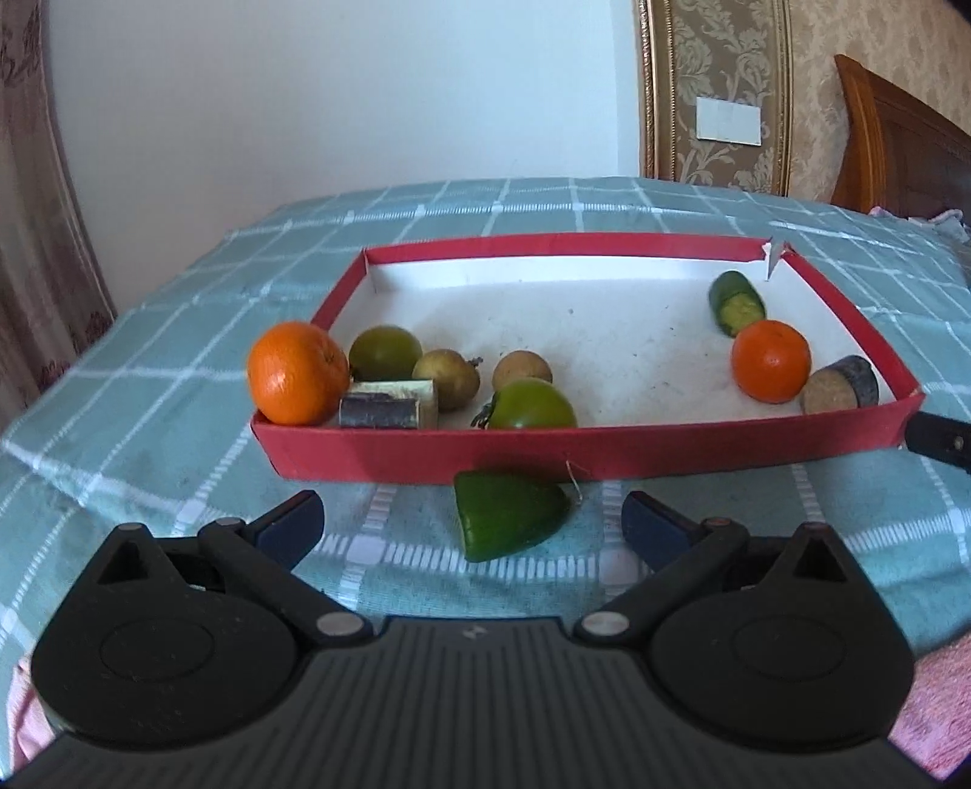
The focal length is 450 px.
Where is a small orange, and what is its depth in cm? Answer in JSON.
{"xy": [298, 374], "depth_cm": 15.9}
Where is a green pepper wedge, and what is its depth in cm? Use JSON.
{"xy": [507, 513], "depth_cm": 13.7}
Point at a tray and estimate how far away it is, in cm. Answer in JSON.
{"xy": [612, 308], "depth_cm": 27.5}
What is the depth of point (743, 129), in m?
0.708
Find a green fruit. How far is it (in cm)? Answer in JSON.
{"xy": [382, 352], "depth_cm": 20.7}
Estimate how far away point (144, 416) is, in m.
0.233
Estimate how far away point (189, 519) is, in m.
0.168
